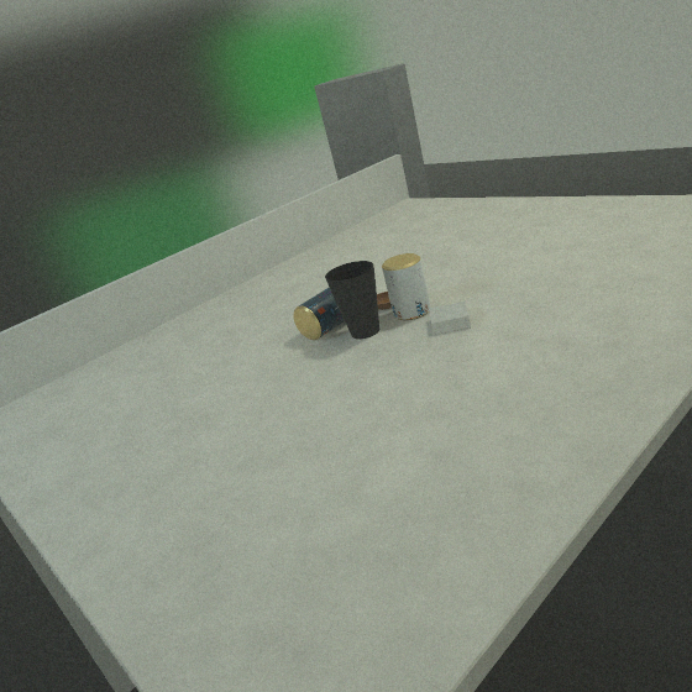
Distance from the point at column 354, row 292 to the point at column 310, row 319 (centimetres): 12 cm
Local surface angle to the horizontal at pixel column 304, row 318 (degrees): 89°
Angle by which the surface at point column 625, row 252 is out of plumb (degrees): 90°
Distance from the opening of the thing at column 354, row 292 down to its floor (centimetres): 12 cm
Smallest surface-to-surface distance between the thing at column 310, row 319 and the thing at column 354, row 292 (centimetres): 2 cm
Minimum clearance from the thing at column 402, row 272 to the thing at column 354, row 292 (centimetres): 2 cm
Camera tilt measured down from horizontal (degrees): 25°
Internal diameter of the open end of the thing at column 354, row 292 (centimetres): 9 cm
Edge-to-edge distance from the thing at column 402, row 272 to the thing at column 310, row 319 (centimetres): 7 cm
